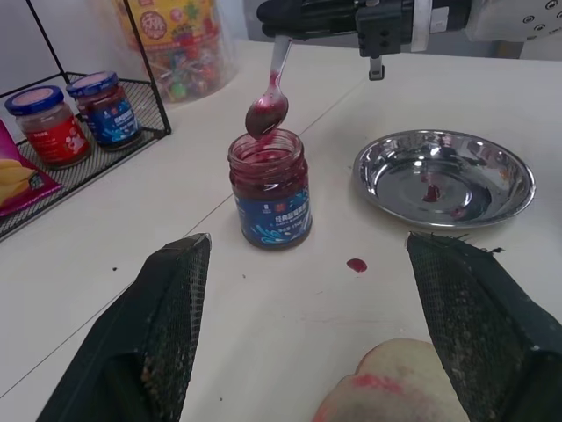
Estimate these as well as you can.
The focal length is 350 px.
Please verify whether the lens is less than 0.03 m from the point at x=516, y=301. no
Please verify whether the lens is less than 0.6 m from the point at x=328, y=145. yes
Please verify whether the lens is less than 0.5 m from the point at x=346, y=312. yes
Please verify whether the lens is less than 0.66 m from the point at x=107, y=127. yes
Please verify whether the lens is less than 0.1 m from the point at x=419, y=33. no
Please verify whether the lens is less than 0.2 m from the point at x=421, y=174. no
